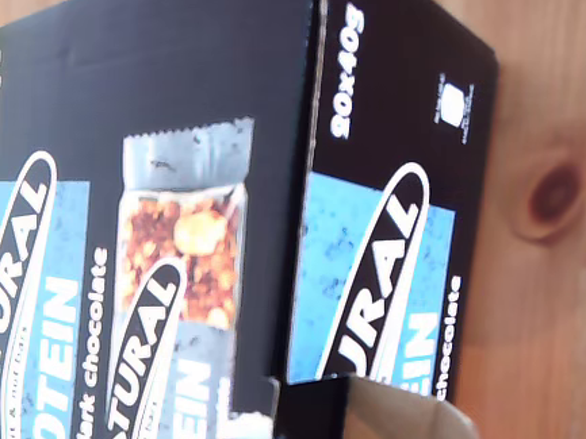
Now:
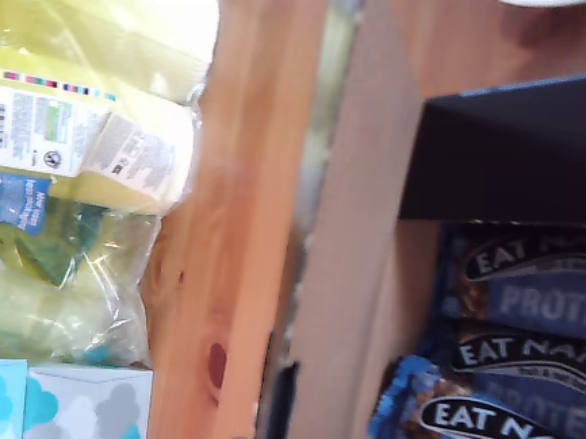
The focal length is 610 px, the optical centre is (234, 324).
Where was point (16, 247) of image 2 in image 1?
out of view
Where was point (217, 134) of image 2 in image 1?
out of view
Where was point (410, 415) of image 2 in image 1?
moved
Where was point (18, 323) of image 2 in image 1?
out of view
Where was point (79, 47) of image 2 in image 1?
out of view
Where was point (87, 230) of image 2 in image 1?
out of view
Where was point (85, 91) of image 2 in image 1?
out of view
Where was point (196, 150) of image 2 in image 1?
out of view
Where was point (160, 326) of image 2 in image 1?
out of view
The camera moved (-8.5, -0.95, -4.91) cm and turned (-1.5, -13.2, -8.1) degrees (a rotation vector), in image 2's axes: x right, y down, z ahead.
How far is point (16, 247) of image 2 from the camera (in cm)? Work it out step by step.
Same point in image 1: out of view, so can't triangulate
Estimated depth ≈ 52.4 cm
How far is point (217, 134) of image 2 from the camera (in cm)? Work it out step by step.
Same point in image 1: out of view, so can't triangulate
Estimated depth ≈ 54.2 cm
